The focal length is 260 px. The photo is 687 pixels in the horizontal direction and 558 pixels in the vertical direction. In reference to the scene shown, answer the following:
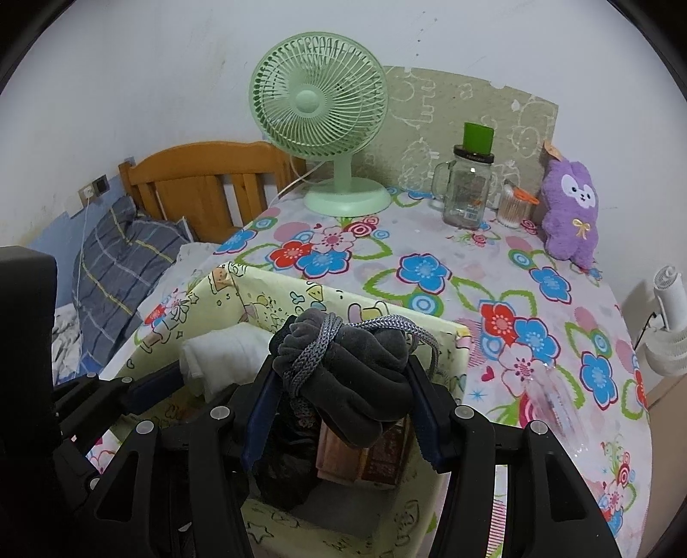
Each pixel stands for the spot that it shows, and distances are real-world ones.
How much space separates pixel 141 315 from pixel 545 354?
698mm

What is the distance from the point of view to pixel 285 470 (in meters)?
0.14

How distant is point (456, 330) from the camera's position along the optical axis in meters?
0.15

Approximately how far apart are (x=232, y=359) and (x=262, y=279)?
73 mm

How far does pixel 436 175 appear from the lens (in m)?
0.51

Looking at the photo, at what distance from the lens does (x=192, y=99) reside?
0.54 m

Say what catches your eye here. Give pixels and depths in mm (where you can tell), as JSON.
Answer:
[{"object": "green fan", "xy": [320, 103], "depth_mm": 294}, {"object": "jar", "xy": [468, 189], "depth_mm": 379}, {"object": "purple plush toy", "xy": [571, 210]}]

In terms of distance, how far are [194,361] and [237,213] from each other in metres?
0.77

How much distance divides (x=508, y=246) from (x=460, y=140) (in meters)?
0.24

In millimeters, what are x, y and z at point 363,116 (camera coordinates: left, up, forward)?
(-31, 251, 311)

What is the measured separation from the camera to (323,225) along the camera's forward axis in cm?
43.9

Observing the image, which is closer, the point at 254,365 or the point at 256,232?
the point at 254,365

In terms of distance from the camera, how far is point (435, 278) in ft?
1.10

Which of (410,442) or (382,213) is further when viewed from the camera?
(382,213)

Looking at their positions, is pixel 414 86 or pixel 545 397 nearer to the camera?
pixel 545 397

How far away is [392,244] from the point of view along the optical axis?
39.2cm

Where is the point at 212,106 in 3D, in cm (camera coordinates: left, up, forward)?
(36.7, 53.4, 54.7)

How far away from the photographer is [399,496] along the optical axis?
110mm
